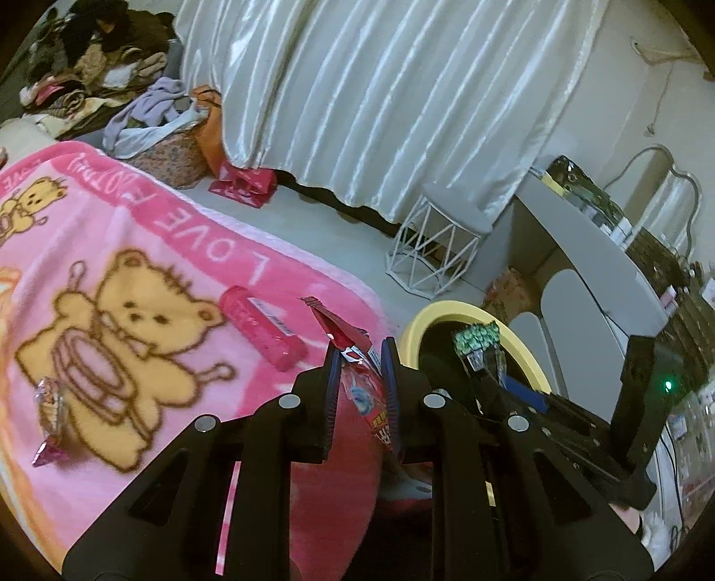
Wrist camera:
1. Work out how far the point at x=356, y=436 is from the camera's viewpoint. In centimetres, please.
Somewhere near 21.3 cm.
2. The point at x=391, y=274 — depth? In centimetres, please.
About 128.5 cm from the camera.
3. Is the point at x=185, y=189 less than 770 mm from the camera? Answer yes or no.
no
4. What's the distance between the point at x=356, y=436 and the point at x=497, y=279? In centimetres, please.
Just about 136.2 cm.
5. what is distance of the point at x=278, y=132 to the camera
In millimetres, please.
1206 mm or so.
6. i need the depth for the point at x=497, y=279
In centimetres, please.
Depth: 133.9 cm.
